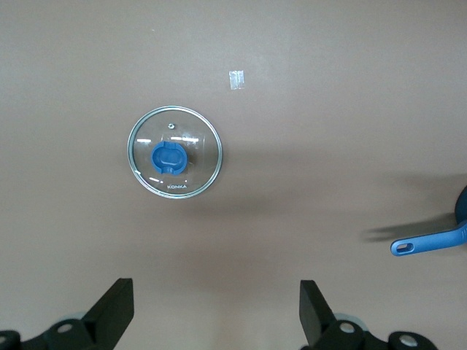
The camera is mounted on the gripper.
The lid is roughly 7 inches across.
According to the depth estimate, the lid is 18 inches from the camera.
